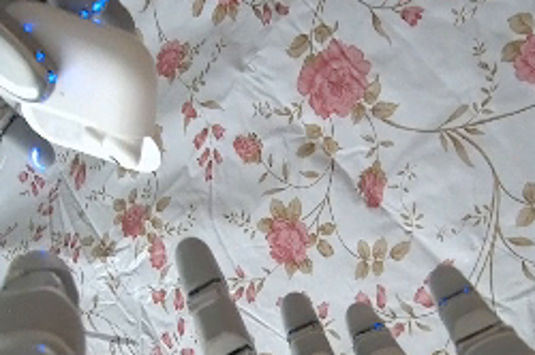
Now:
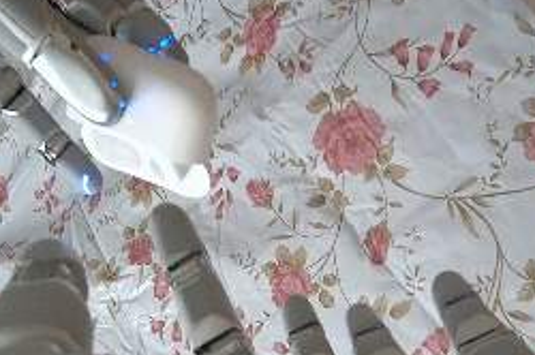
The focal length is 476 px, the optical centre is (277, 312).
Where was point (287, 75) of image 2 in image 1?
[264, 21]
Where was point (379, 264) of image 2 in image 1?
[375, 206]
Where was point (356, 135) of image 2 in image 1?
[340, 76]
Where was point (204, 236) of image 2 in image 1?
[195, 200]
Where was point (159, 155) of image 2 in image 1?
moved
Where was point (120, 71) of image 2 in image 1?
moved
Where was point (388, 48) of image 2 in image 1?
out of view
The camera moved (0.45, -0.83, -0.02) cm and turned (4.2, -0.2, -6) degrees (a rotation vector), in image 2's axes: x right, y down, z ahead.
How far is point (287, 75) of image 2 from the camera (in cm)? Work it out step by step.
Same point in image 1: (264, 21)
Lens distortion: small, but non-square pixels can throw off triangulation
Depth by eye ≈ 61.1 cm
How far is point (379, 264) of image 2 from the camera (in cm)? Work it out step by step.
Same point in image 1: (375, 206)
Lens distortion: small, but non-square pixels can throw off triangulation
Depth by eye ≈ 56.3 cm
